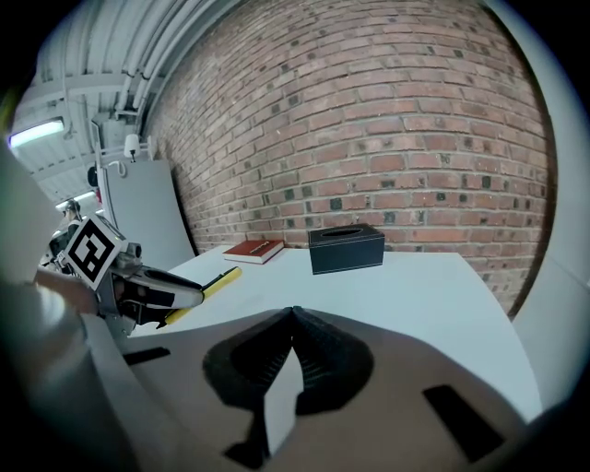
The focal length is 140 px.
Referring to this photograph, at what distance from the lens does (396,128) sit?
291 millimetres

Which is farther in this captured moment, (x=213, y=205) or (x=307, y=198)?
(x=213, y=205)

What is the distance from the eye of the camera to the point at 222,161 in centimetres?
61.7

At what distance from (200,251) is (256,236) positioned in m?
0.748

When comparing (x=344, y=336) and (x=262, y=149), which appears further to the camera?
(x=262, y=149)

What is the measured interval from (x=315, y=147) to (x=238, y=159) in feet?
1.213

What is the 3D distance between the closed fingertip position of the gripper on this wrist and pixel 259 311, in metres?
0.224

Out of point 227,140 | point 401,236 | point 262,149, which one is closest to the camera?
point 401,236

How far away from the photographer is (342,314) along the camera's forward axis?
0.237m

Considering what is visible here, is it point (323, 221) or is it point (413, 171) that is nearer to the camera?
point (413, 171)

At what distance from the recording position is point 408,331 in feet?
0.532

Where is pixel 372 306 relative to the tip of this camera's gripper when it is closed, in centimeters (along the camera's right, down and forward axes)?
(15.9, 8.2, 12.9)

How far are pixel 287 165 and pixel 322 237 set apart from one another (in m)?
0.308

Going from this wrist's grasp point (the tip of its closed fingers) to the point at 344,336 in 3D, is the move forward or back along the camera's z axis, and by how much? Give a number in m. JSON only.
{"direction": "back", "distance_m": 0.046}

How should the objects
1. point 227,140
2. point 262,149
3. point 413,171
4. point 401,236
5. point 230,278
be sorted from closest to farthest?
point 230,278
point 413,171
point 401,236
point 262,149
point 227,140

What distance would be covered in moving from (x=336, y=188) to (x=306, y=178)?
11.2 cm

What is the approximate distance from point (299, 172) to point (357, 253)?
341 mm

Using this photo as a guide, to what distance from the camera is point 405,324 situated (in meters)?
0.177

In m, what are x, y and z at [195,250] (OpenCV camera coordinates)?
(-0.911, 0.117, 1.120)

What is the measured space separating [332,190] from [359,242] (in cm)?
21.3

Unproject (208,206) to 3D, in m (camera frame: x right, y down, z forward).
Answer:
(-0.549, -0.201, 0.792)

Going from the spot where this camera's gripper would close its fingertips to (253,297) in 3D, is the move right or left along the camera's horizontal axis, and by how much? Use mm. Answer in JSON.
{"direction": "left", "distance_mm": 99}

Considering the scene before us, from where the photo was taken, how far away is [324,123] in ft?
1.235

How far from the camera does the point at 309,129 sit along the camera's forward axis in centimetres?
40.4

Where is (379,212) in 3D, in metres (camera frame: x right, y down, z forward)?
(0.272, -0.081, 0.407)

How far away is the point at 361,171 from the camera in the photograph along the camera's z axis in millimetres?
388

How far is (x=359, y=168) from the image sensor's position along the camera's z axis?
1.269ft
